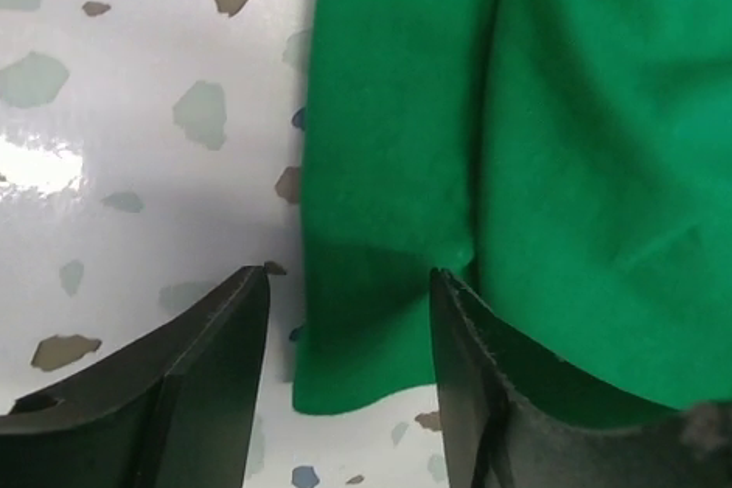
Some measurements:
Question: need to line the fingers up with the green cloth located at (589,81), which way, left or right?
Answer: Right!

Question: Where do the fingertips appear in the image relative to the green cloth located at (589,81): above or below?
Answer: Below.

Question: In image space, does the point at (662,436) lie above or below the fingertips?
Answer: Below.

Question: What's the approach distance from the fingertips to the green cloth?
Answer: Approximately 2.4 cm.

